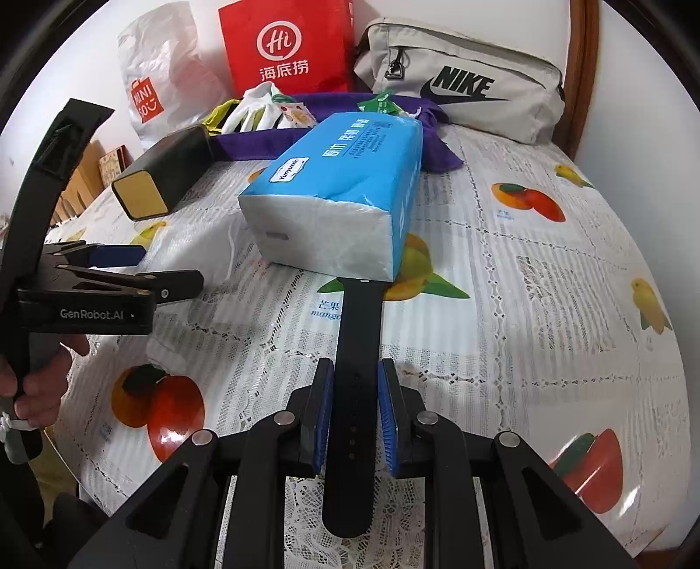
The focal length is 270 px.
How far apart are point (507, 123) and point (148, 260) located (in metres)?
0.507

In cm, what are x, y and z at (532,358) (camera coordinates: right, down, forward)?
(9.8, 3.4, 12.4)

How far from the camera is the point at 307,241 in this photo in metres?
0.147

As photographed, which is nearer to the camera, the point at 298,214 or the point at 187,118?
the point at 298,214

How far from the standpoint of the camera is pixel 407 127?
0.580ft

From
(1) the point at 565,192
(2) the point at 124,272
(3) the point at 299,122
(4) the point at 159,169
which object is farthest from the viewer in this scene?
(3) the point at 299,122

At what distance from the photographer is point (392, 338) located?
0.451 feet

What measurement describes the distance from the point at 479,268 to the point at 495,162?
194 mm

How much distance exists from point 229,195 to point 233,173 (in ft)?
0.173

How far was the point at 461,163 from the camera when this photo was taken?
9.82 inches

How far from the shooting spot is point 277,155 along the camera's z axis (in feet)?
0.889

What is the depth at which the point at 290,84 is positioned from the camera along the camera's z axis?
0.370 metres

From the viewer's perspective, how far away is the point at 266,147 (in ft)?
0.873

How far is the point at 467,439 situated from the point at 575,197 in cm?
33.1

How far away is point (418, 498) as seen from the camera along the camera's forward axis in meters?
0.089

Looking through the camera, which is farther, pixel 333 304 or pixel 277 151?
pixel 277 151

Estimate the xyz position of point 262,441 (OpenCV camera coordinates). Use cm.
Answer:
(-2.7, 4.1, 6.6)

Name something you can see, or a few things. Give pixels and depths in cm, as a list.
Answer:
- black watch strap (356, 350): 13.1 cm
- blue tissue pack (341, 188): 12.6 cm
